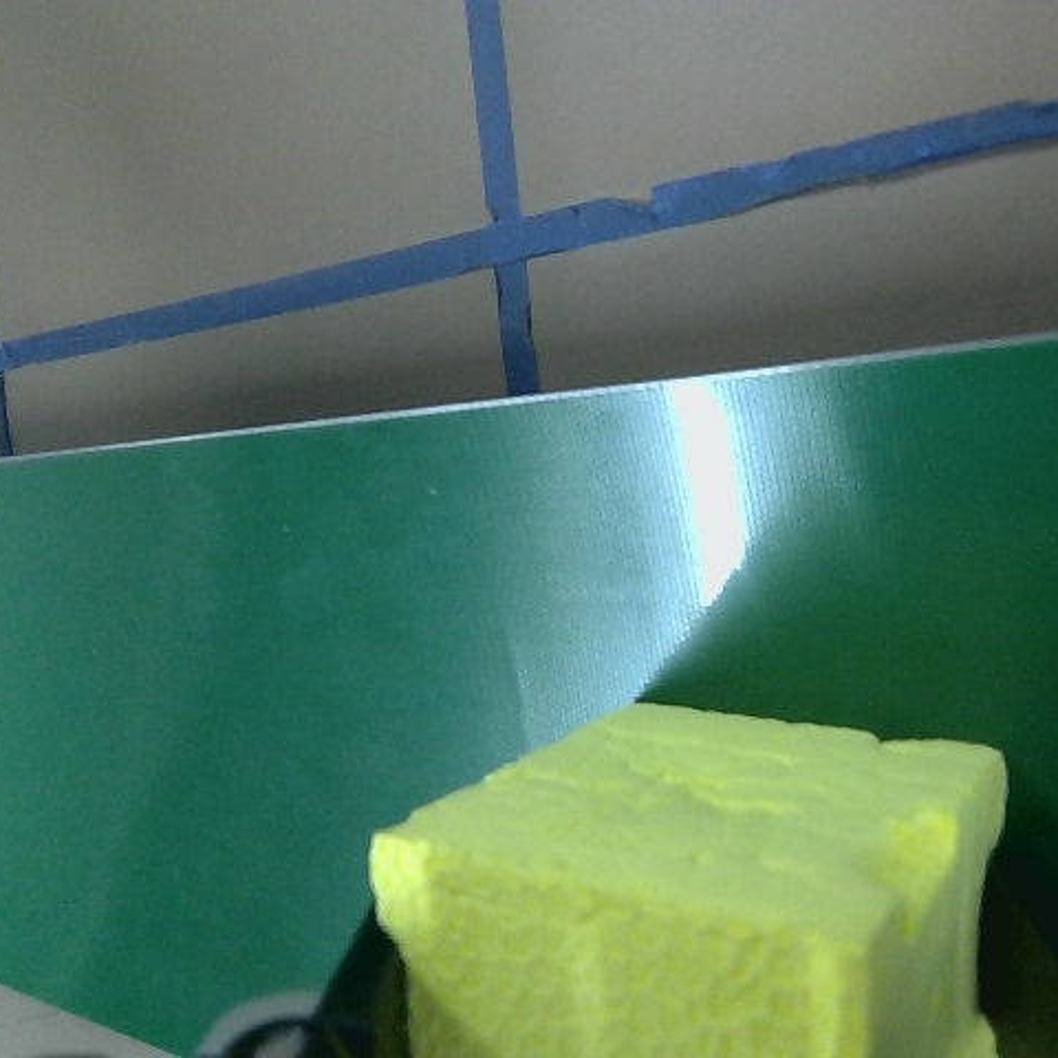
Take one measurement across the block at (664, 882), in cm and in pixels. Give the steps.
Real size ~ 7.4 cm
Edges: (371, 882), (981, 882)
Size in pixels = 981 - 371 = 610 px
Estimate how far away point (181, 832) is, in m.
0.23
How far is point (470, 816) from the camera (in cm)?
11.8
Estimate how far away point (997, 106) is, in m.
0.19
